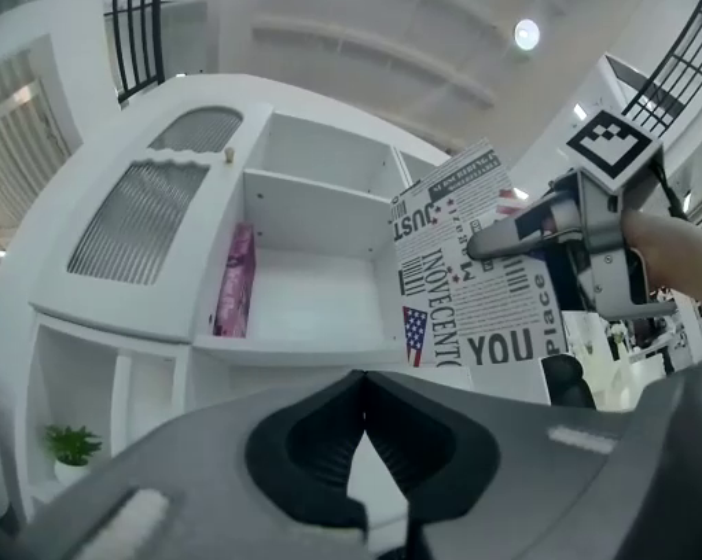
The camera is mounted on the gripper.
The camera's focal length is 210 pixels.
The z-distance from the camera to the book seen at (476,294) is 19.0 centimetres.
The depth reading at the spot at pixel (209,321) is 27.1 centimetres.
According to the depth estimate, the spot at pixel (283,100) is 117.5 centimetres from the camera.
